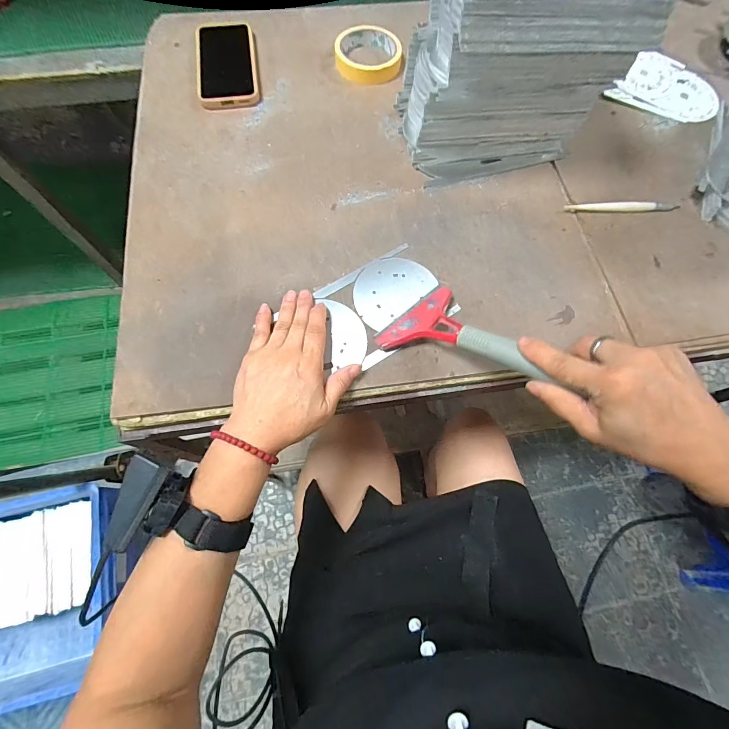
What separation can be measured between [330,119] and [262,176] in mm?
134

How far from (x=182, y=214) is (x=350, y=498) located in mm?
416

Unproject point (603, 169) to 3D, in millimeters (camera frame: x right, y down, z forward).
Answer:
(313, -255, 479)

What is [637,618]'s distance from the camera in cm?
96.0

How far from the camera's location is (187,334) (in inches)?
14.71

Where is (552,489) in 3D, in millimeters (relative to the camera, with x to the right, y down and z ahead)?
(543, 362, 1059)

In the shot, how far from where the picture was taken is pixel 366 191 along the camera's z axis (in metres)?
0.45

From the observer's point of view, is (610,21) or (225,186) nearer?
(610,21)

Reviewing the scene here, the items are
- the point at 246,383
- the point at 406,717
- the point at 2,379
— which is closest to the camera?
the point at 406,717

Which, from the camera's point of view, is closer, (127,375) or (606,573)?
(127,375)

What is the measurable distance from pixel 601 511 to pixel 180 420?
45.09 inches

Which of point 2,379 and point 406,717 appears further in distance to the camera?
point 2,379

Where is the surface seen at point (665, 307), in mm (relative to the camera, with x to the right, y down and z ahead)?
(340, -65, 413)

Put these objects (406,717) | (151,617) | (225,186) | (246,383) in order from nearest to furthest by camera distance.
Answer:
(406,717) < (151,617) < (246,383) < (225,186)

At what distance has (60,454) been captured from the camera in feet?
3.29

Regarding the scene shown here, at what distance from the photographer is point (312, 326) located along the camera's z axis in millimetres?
356

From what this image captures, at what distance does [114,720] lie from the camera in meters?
0.23

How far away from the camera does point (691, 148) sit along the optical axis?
0.49 m

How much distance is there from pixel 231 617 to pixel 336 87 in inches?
45.99

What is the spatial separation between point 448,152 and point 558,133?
135 mm

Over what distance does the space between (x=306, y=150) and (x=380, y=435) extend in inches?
16.60

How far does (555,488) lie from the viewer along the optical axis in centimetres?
105.9

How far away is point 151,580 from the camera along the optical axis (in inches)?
10.53
